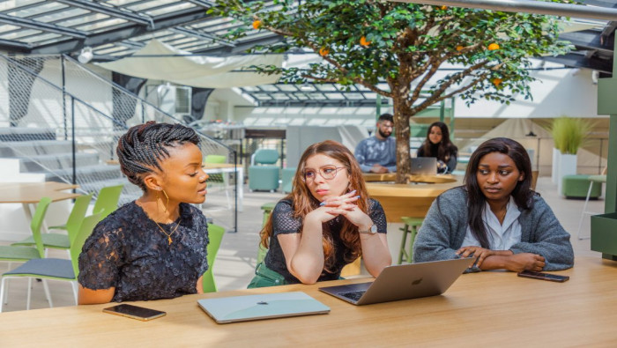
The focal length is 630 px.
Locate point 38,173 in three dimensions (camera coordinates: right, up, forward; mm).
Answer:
(-3178, 10, 7402)

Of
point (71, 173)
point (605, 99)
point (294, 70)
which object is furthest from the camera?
point (71, 173)

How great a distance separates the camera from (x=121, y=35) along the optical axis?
12.2m

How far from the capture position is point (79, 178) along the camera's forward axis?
809 centimetres

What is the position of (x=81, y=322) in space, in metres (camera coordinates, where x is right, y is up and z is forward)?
(-0.55, -0.36, 1.51)

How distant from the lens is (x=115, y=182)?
27.3 feet

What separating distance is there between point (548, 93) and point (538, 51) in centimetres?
1226

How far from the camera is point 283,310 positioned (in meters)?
1.61

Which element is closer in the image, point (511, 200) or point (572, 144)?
point (511, 200)

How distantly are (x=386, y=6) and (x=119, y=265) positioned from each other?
9.26ft

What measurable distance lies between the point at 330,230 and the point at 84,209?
99.2 inches

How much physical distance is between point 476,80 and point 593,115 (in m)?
11.8

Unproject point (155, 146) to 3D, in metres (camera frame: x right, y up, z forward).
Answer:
(-0.46, 0.08, 1.87)

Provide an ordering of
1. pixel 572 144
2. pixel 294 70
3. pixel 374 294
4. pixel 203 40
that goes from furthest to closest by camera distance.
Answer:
pixel 203 40, pixel 572 144, pixel 294 70, pixel 374 294

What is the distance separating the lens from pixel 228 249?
6.50 meters

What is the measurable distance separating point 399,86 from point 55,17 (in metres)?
8.84

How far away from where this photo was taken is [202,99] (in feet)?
61.3

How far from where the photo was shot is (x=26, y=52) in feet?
42.0

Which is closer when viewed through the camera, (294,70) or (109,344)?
(109,344)

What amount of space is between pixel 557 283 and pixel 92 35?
12.0 meters

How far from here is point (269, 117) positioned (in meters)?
23.2

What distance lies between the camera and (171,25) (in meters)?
12.1

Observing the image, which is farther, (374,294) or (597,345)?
(374,294)
